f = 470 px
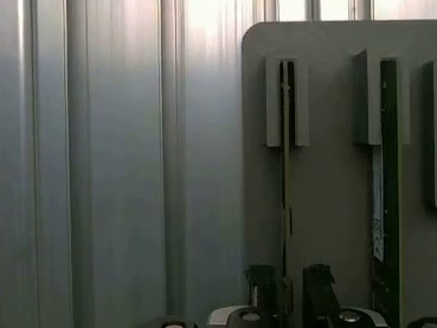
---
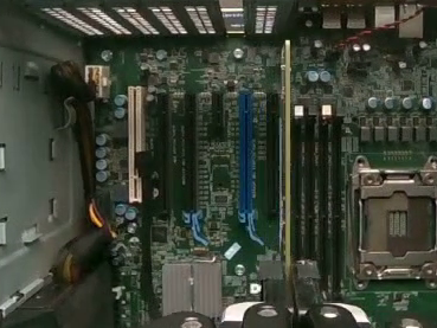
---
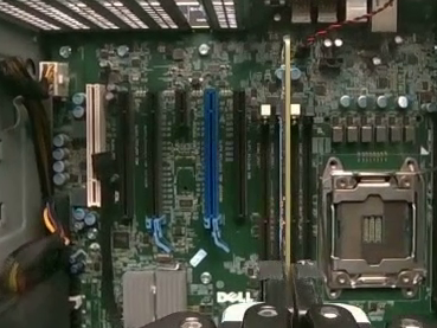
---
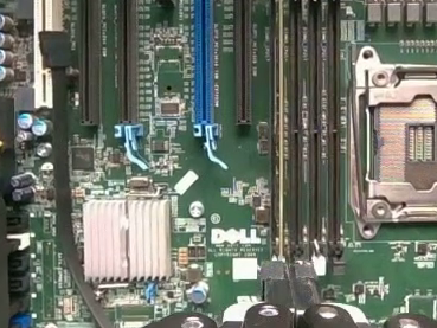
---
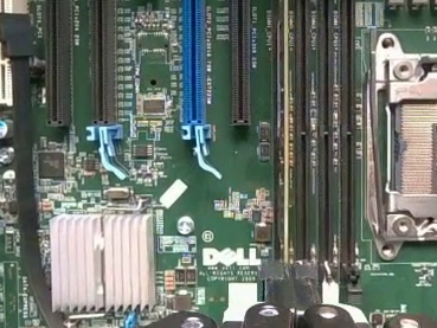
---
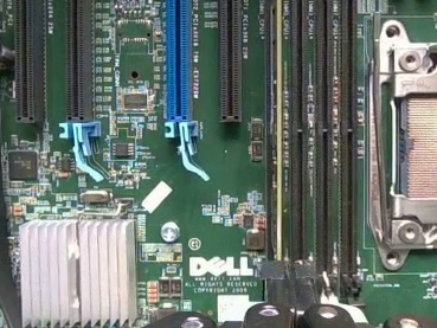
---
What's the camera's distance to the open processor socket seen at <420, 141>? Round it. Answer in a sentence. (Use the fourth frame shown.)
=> The open processor socket seen at <420, 141> lies at roughly 0.24 m from the camera.
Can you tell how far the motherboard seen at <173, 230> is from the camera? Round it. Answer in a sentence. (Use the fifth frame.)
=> The distance between the lens and the motherboard seen at <173, 230> is 0.22 m.
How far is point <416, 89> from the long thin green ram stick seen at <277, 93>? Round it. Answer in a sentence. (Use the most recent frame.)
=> Point <416, 89> and the long thin green ram stick seen at <277, 93> are 0.06 m apart.
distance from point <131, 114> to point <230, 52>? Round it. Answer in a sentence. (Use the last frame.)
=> The estimated distance from point <230, 52> to point <131, 114> is 0.05 m.
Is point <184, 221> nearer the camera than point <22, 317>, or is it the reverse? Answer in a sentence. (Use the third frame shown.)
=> When point <184, 221> and point <22, 317> are compared by distance to the camera, the closer is point <22, 317>.
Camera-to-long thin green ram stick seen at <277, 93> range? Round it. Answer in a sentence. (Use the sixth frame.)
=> In camera coordinates, the long thin green ram stick seen at <277, 93> has a depth of 0.18 m.
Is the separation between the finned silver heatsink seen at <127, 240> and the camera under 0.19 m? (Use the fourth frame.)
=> nope
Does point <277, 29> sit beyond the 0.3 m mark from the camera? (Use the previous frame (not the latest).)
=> nope
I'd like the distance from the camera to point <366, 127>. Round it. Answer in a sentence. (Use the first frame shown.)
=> Relative to the camera, point <366, 127> sits at a depth of 0.16 m.
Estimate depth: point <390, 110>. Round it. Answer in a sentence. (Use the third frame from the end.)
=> The estimated depth of point <390, 110> from the camera is 0.24 m.
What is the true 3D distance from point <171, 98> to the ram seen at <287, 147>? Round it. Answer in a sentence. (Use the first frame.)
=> Taking depth into account, point <171, 98> and the ram seen at <287, 147> are 0.06 m apart.
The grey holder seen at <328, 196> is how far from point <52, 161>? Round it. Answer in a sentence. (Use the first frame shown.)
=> distance from point <52, 161> to the grey holder seen at <328, 196> is roughly 0.12 m
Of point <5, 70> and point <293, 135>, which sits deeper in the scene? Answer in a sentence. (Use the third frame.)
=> Between point <5, 70> and point <293, 135>, the object deeper in the scene is point <293, 135>.
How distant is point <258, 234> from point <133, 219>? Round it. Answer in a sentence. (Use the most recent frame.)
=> In the real scene, point <133, 219> and point <258, 234> are separated by 0.05 m, point to point.
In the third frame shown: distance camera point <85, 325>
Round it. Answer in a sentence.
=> Point <85, 325> lies at roughly 0.36 m from the camera.
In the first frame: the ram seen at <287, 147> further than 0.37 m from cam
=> nope
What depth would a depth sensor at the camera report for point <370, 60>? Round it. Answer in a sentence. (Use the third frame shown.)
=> Relative to the camera, point <370, 60> sits at a depth of 0.32 m.
